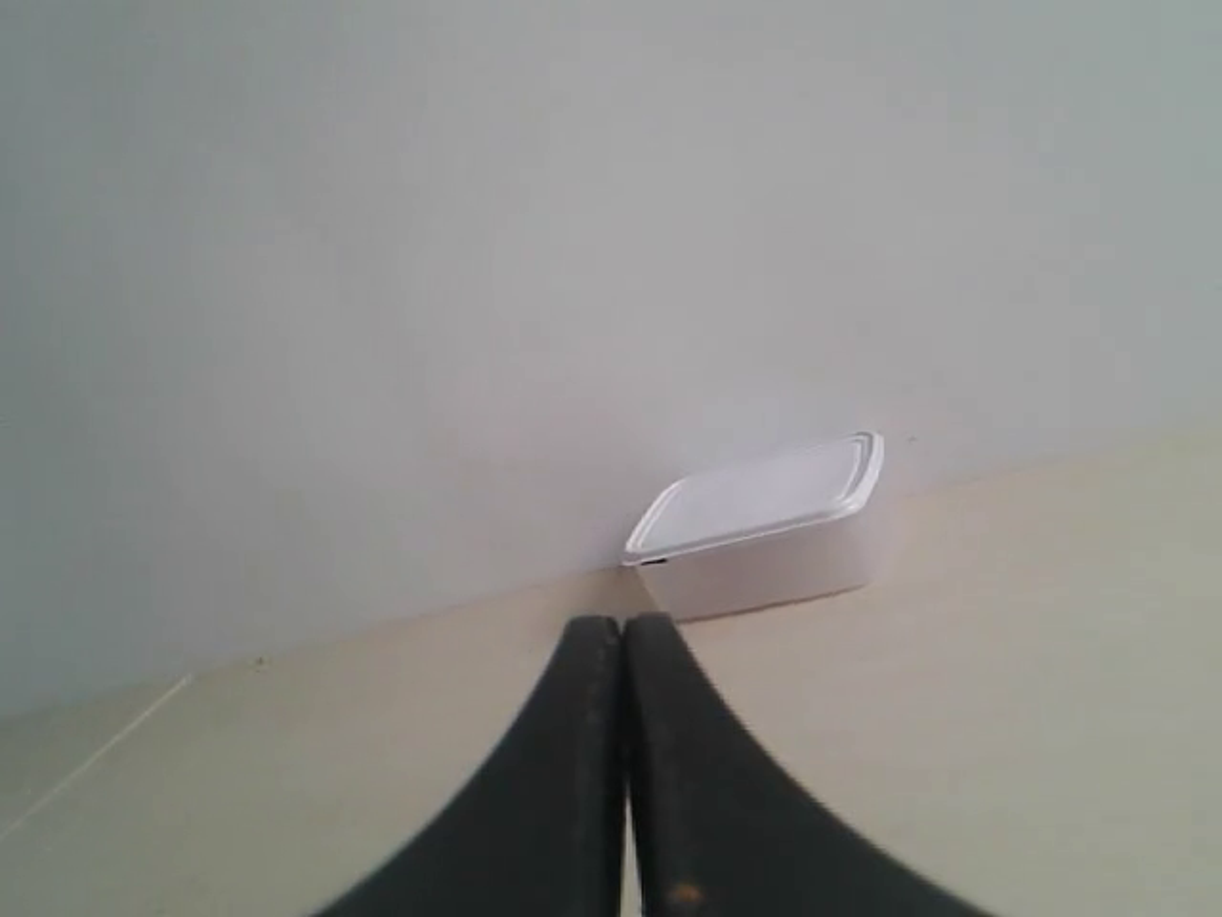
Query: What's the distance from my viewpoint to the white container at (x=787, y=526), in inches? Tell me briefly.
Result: The white container at (x=787, y=526) is at a depth of 24.6 in.
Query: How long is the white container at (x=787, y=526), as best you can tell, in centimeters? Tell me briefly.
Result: In real life, the white container at (x=787, y=526) is about 17.9 cm long.
